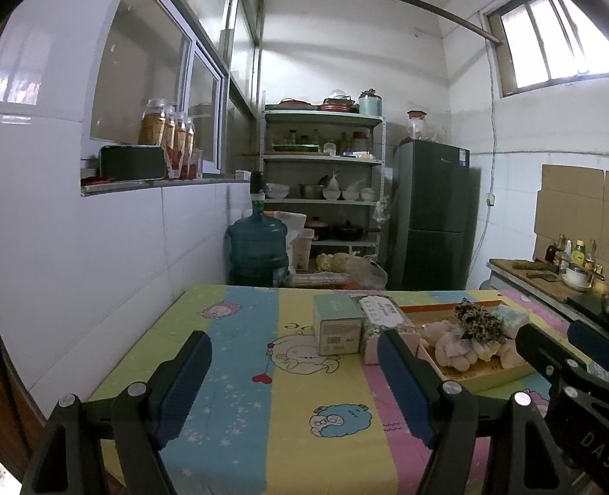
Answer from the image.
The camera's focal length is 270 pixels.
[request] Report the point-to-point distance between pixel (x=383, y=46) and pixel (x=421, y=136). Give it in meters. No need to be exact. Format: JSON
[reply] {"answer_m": 1.1}
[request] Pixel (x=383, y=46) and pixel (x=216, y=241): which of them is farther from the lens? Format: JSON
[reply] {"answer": "pixel (x=383, y=46)"}
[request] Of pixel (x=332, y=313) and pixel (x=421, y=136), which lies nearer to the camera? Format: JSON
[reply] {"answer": "pixel (x=332, y=313)"}
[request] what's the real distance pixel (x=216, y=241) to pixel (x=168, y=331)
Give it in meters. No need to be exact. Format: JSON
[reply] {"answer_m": 0.6}
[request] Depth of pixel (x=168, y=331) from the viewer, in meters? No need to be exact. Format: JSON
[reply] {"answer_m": 0.4}
